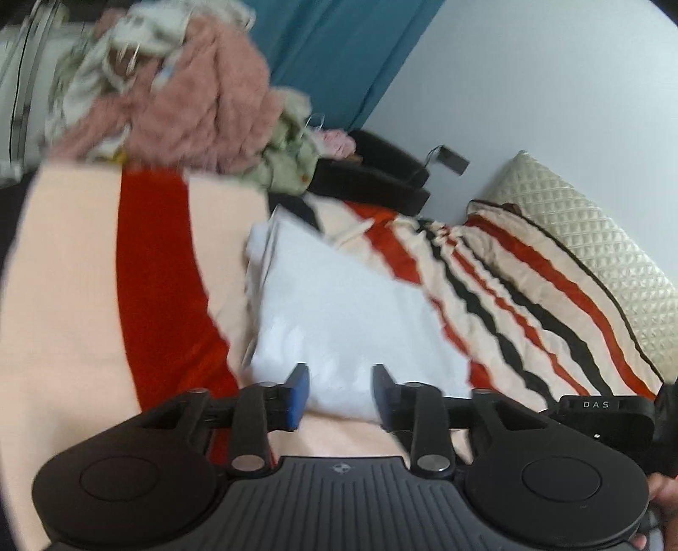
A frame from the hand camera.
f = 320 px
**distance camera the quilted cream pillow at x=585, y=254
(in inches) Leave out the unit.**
37.2

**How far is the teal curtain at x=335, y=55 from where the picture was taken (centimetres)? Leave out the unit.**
132.2

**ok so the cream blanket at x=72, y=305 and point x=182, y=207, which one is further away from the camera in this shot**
point x=182, y=207

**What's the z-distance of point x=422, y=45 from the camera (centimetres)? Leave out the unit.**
140.3

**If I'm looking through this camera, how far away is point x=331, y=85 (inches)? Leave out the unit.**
57.6

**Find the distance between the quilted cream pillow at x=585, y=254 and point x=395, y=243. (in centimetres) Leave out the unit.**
93.3

